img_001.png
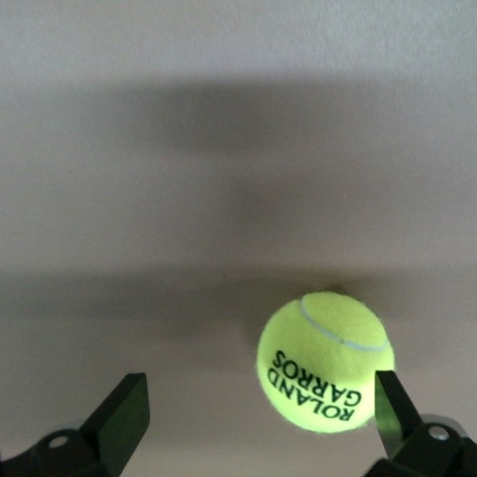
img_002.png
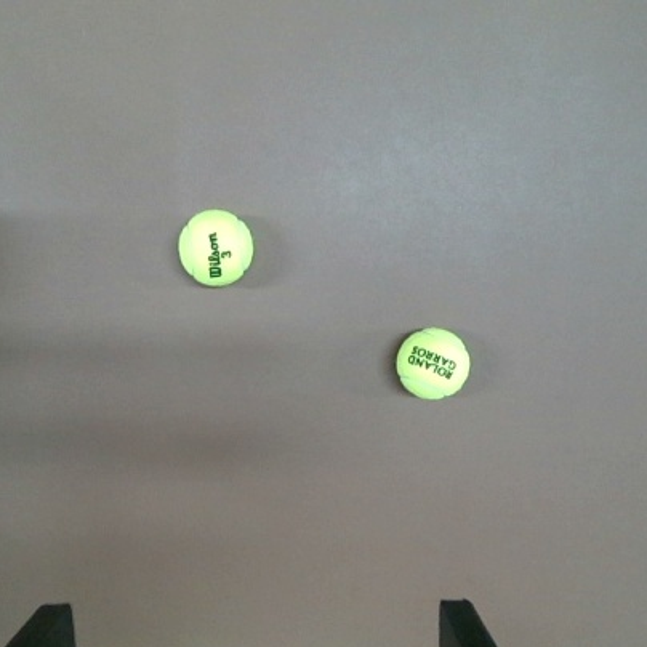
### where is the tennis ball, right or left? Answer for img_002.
Left

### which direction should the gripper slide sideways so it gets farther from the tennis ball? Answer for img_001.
Left

